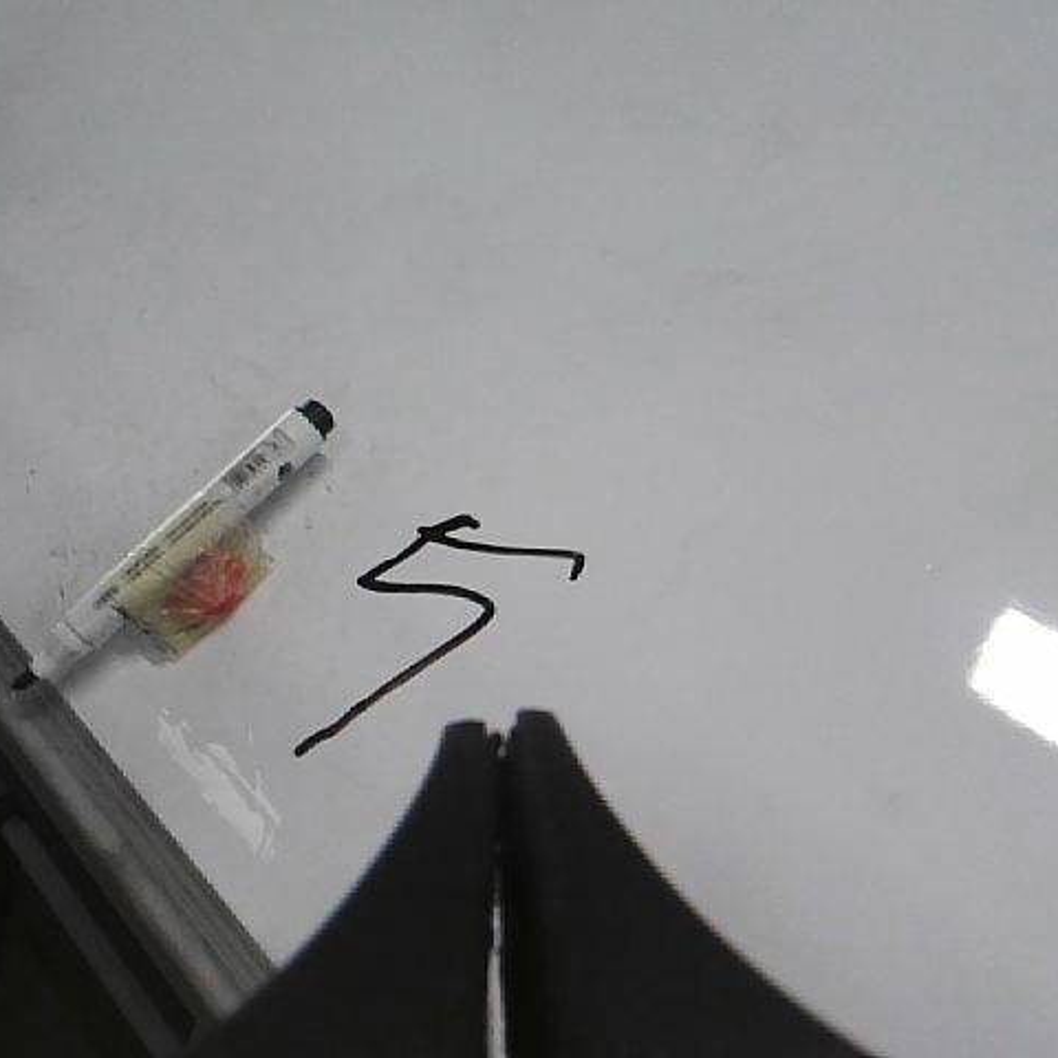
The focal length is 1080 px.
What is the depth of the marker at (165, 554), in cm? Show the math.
Actual size ≈ 13.7 cm
Edge pixels: (18, 687), (326, 410)
Apparent size = √((326 − 18)² + (687 − 410)²) = 414 px
Depth = focal length × actual size / apparent size = 1080 × 13.7 / 414 = 35.7 cm
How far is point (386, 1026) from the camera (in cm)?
6.3
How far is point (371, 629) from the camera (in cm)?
34.5
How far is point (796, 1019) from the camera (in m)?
0.07
